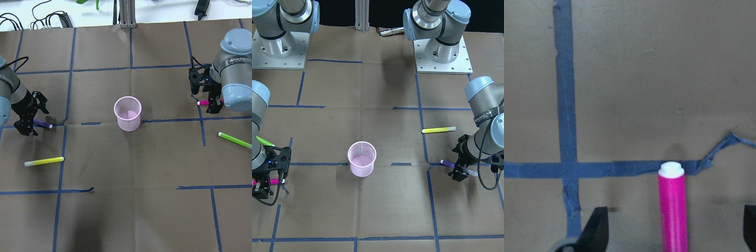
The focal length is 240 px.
Check the distance from my fingertips to the pen at pixel x=672, y=210. Measure in cm. Number only.

2

